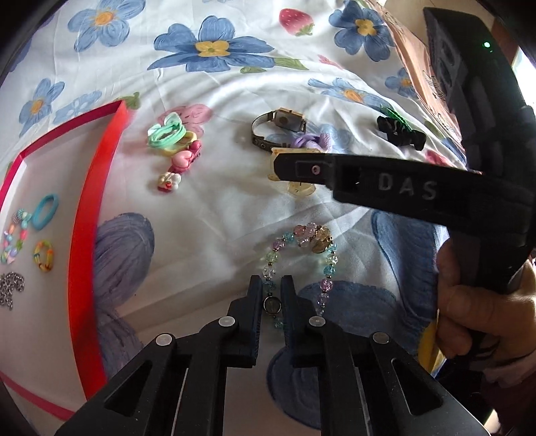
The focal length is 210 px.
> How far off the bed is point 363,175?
approximately 0.081 m
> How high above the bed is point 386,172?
approximately 0.087 m
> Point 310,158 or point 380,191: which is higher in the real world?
point 380,191
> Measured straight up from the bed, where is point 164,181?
approximately 0.000 m
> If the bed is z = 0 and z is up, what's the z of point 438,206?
approximately 0.091 m
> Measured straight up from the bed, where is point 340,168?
approximately 0.077 m
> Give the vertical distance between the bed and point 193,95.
approximately 0.000 m
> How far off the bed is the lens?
approximately 0.121 m
